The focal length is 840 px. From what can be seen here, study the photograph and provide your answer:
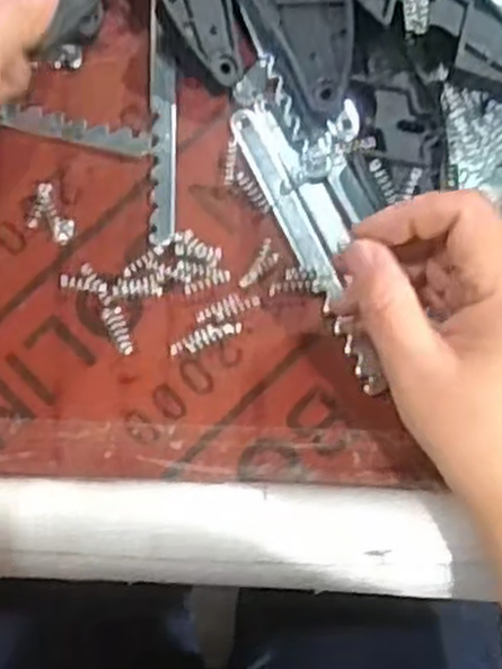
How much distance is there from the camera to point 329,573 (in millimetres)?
372

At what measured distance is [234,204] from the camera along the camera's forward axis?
0.416 meters

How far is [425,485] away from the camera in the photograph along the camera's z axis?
1.277 feet

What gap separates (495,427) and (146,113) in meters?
0.216

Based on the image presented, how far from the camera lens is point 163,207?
40.8cm

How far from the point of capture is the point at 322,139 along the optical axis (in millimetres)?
427

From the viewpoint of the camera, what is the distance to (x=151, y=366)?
0.387m

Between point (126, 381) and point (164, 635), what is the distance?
0.214m

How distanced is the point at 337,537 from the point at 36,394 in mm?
150

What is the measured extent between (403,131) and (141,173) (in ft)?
0.400

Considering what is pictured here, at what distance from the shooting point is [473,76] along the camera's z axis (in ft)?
1.395

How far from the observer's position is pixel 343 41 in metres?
0.419

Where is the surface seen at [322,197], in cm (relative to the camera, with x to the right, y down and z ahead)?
(3.1, -6.1, 42.0)

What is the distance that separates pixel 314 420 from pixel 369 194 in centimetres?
10.7

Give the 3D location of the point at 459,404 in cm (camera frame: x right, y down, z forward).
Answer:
(7.9, 2.9, 34.3)

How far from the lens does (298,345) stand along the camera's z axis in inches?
15.87

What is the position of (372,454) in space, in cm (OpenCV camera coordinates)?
(5.5, 5.6, 39.4)

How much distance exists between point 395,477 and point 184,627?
0.715 feet
